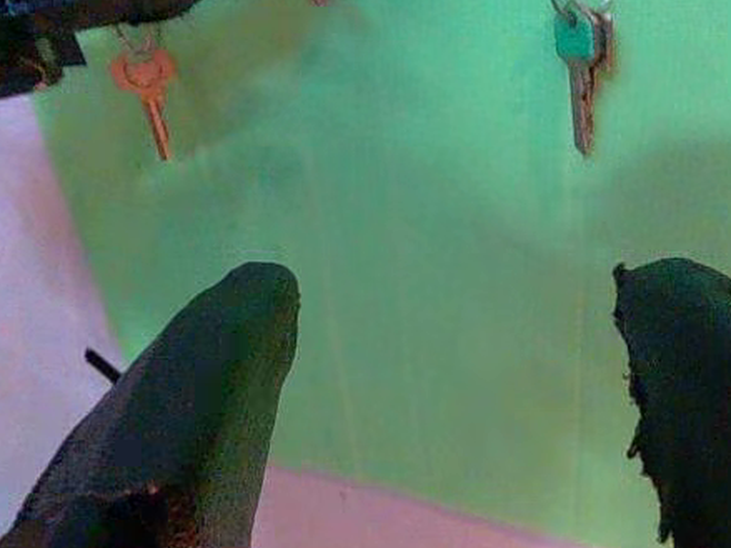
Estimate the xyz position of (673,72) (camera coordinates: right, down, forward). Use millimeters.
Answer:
(100, -65, 208)

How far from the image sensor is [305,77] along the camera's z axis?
267mm

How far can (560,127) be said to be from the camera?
235mm

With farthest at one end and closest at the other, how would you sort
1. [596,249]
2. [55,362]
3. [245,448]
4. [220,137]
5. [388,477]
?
[55,362]
[388,477]
[220,137]
[596,249]
[245,448]

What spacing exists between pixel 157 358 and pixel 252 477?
0.067 ft

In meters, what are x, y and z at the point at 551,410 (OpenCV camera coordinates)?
(0.085, 0.061, 0.306)

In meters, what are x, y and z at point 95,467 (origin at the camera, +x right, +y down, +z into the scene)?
(-0.024, 0.017, 0.064)

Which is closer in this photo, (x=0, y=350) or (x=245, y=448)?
(x=245, y=448)

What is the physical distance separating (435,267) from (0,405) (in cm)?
40.7

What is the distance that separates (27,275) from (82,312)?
0.137 feet

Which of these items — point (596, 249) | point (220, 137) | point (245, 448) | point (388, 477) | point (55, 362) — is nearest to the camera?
point (245, 448)

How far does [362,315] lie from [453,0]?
0.507 ft

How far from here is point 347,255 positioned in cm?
30.9

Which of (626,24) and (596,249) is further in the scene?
(596,249)

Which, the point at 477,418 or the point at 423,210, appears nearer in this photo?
the point at 423,210

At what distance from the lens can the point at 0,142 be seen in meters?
0.37

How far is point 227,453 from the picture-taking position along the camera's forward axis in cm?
7.1

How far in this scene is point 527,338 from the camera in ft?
0.95

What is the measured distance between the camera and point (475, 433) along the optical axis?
0.34 meters

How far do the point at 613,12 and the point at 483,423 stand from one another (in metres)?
0.20

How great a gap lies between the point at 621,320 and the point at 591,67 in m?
0.14

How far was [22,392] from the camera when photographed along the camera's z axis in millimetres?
513

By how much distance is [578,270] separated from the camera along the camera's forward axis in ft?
0.86
